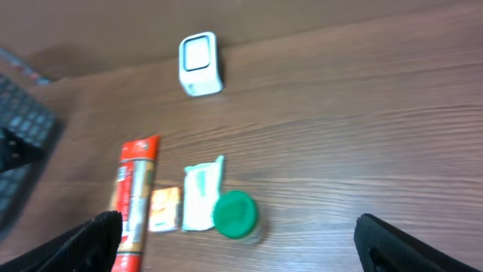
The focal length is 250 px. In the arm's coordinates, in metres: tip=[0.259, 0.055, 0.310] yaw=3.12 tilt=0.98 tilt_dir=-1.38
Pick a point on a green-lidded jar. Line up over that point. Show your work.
Green-lidded jar: at (238, 221)
Spot straight below the gripper: (304, 262)
Gap right in the picture ~ -0.077 m
Gap up in the picture ~ 0.047 m
Picture right, in the arm's axes = (cos(yaw), sin(yaw)) = (cos(3.12), sin(3.12)) = (-1.000, 0.022)
Picture up, in the arm's axes = (-sin(yaw), cos(yaw)) = (-0.022, -1.000)
Move = gap right * picture right + gap up * picture up = -0.077 * (-1.000, 0.022) + 0.047 * (-0.022, -1.000) = (0.076, -0.049) m
Target = tip + move = (0.259, 0.055) + (0.076, -0.049) = (0.335, 0.006) m
Distance to move = sqrt(0.076**2 + (-0.049)**2) = 0.090 m
Lined up already (within 0.02 m)? 0.090 >= 0.02, so no
